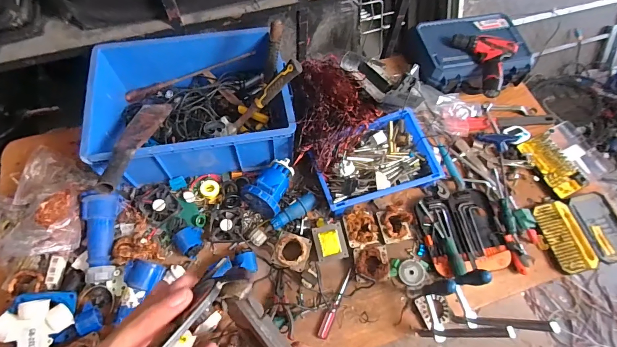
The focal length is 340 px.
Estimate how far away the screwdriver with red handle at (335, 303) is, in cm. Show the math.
Edge pixels: (350, 267), (322, 339)
Actual size ≈ 18.4 cm
Size in the image = sqrt((350 - 322)^2 + (339 - 267)^2) = 77 px
Depth = focal length * actual size / size in the image = 340 * 18.4 / 77 = 81.2 cm
